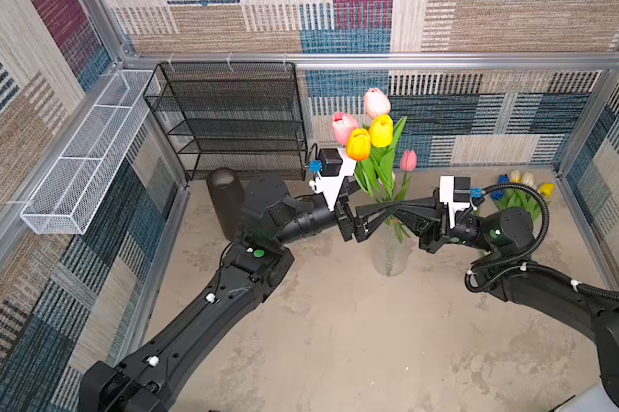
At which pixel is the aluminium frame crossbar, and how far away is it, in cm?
(610, 60), 99.2 cm
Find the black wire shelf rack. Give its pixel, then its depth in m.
(244, 118), 1.130 m
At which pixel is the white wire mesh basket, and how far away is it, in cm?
(64, 198), 71.4 cm
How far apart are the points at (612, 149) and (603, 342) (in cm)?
75.7
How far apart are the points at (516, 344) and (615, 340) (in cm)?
46.8
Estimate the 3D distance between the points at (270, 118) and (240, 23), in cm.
27.6
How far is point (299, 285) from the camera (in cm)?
98.8
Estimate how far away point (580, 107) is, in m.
1.13
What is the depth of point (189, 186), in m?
1.24
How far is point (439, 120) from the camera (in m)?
1.16
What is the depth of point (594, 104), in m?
1.08
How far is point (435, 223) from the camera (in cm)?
66.2
